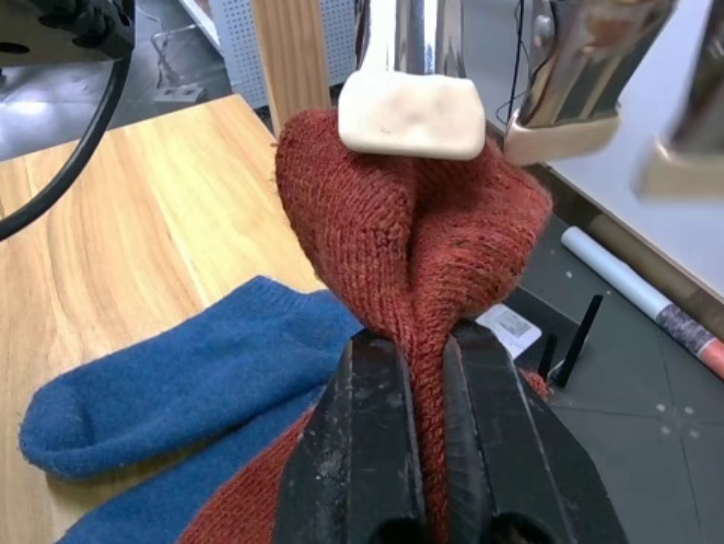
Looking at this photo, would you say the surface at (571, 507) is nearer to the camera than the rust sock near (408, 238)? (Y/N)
Y
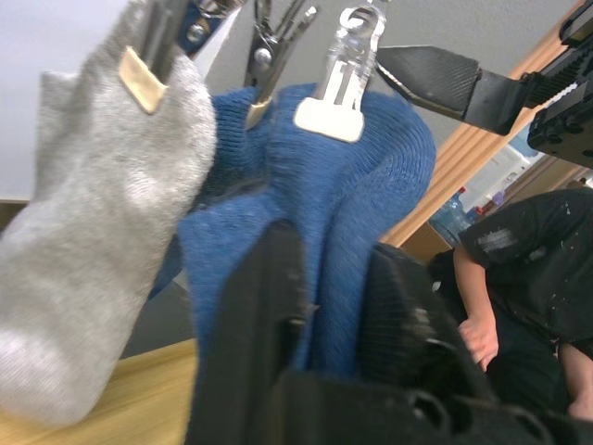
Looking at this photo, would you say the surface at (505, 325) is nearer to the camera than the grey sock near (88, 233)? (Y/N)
N
